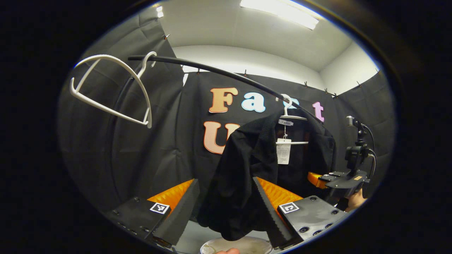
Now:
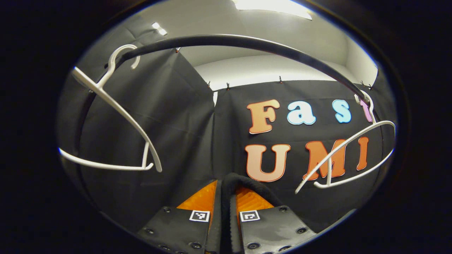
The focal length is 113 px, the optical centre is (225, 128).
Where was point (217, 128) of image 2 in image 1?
[182, 106]
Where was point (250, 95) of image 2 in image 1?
[215, 81]
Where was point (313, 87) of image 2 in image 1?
[271, 84]
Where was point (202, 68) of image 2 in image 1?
[178, 50]
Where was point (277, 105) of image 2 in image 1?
[236, 92]
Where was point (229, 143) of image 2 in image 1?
[190, 119]
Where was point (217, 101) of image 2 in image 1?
[186, 82]
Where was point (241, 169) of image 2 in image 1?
[199, 141]
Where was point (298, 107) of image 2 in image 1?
[252, 97]
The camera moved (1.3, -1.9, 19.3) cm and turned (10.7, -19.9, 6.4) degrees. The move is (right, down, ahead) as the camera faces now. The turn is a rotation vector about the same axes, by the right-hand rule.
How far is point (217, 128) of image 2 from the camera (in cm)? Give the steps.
In image 1: (182, 106)
Lens distortion: too large to triangulate
Estimated depth ≈ 98.4 cm
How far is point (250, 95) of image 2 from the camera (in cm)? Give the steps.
In image 1: (215, 81)
Lens distortion: too large to triangulate
Estimated depth ≈ 99.2 cm
